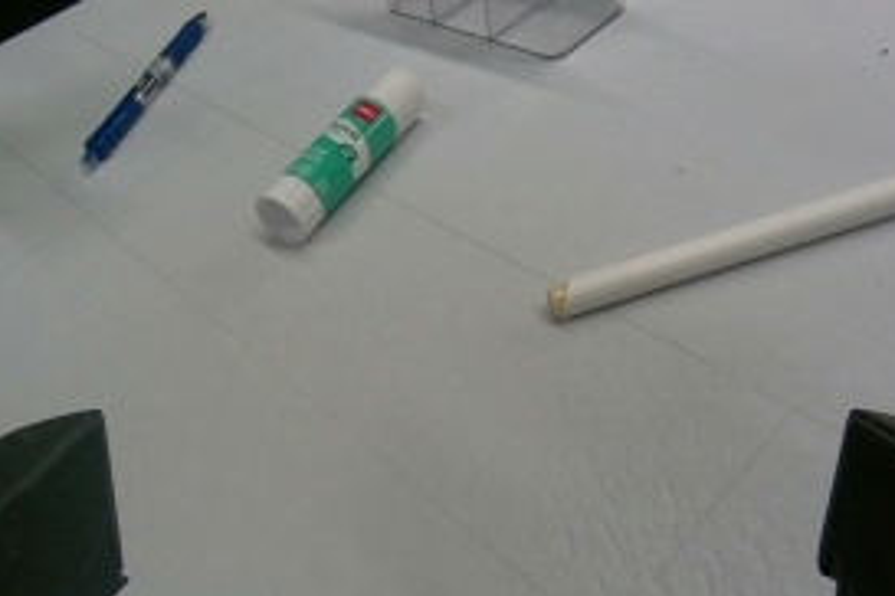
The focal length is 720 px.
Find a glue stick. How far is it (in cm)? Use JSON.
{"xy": [342, 152], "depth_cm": 29.9}
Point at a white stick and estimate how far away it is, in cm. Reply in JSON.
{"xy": [755, 240], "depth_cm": 24.0}
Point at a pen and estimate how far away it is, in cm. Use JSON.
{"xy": [145, 86], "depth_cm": 39.9}
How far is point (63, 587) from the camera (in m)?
0.08
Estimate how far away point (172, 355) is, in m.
0.28
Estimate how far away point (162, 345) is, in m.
0.28
